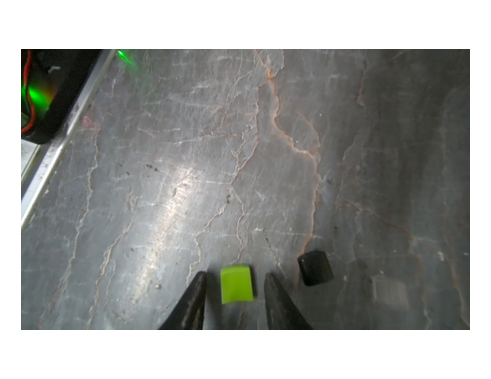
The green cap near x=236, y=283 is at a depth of 0.091 m.
